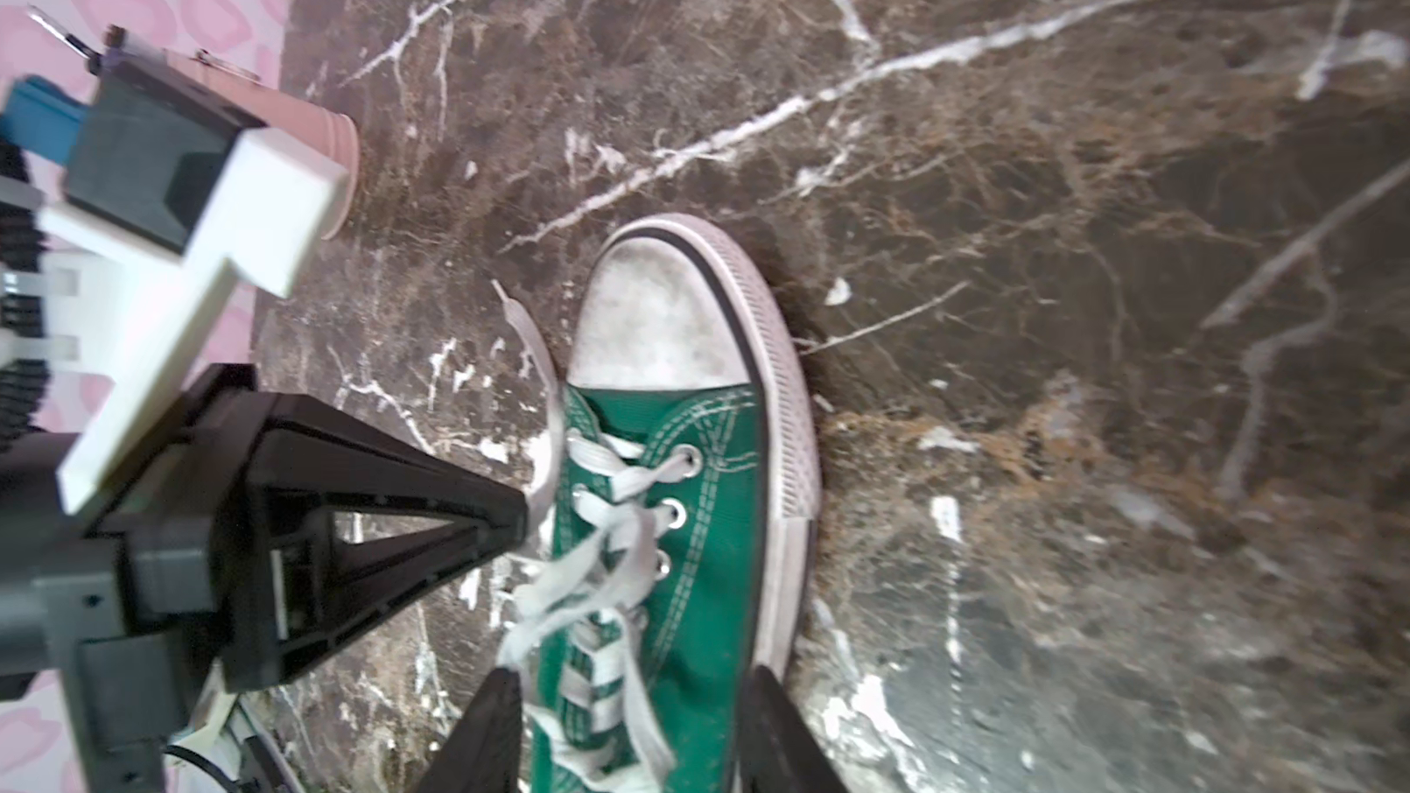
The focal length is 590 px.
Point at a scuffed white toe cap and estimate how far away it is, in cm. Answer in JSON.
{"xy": [655, 338], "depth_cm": 18.4}
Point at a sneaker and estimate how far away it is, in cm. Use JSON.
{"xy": [661, 597], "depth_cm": 18.7}
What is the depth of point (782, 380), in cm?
17.4
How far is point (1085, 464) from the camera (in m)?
0.143
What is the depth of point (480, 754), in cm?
7.3
